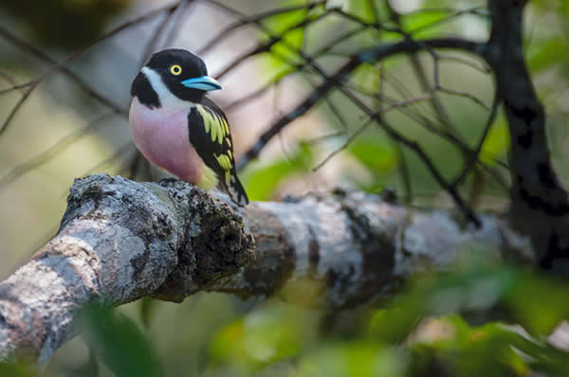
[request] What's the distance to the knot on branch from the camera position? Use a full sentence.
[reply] The range from the camera to the knot on branch is 61.1cm.
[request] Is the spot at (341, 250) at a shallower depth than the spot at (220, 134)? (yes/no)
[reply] no
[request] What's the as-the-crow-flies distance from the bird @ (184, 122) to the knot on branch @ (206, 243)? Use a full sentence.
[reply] As the crow flies, the bird @ (184, 122) to the knot on branch @ (206, 243) is 9.6cm.
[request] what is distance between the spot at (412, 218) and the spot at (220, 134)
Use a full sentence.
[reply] The spot at (412, 218) and the spot at (220, 134) are 28.8cm apart.
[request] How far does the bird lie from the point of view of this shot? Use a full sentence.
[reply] The estimated depth of the bird from the camera is 63.7cm.
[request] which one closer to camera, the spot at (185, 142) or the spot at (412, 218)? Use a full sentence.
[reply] From the camera's viewpoint, the closer of the spot at (185, 142) and the spot at (412, 218) is the spot at (185, 142).
